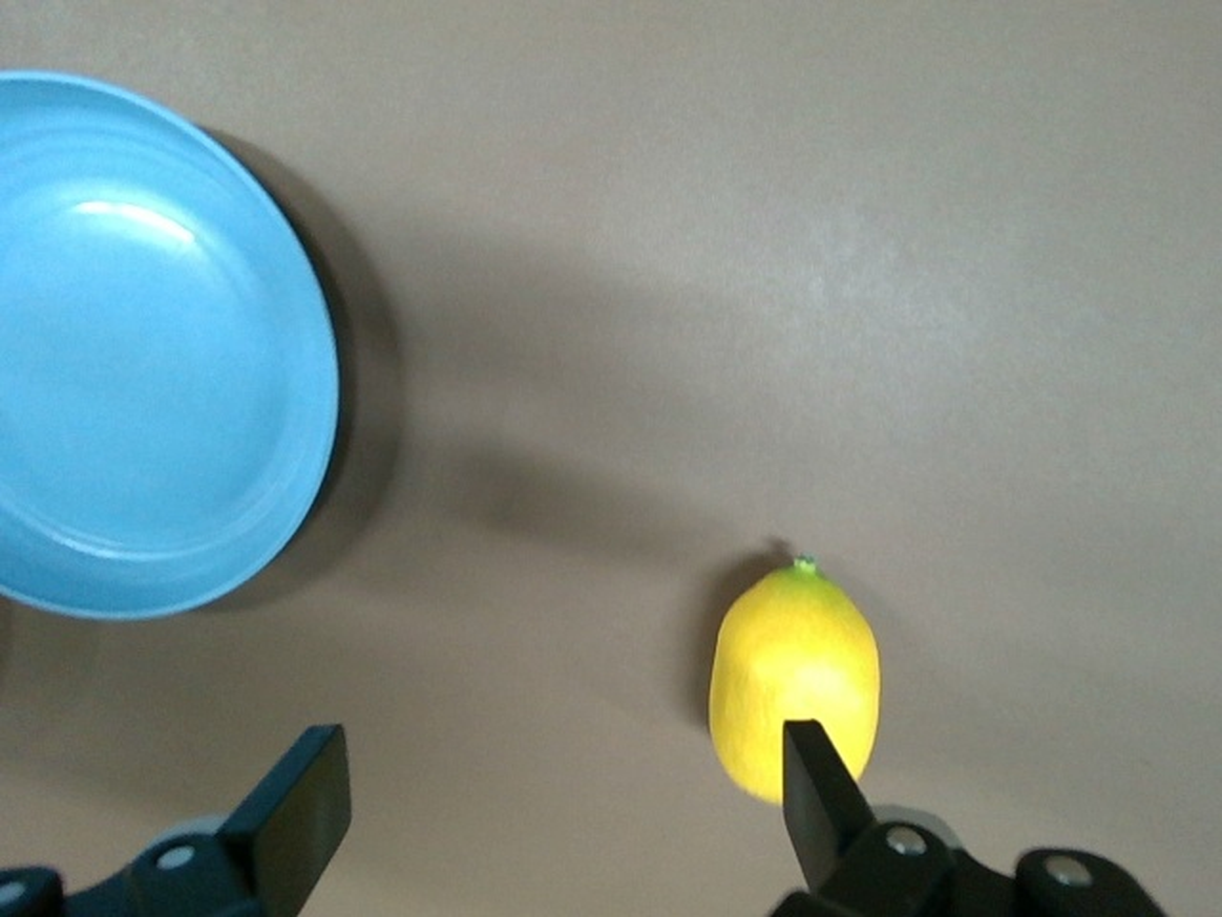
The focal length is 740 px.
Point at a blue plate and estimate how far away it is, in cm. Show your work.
Location: (134, 344)
Opposite edges: (170, 113), (170, 614)
Apparent span = 614 - 113 = 501 px
Real span ≈ 18.2 cm
Depth = focal length * real span / apparent span = 740 * 18.2 / 501 = 26.9 cm
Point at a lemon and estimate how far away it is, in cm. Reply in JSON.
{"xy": [793, 660], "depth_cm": 24.9}
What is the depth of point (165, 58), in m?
0.27
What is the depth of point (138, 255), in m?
0.28
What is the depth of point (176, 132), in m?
0.25
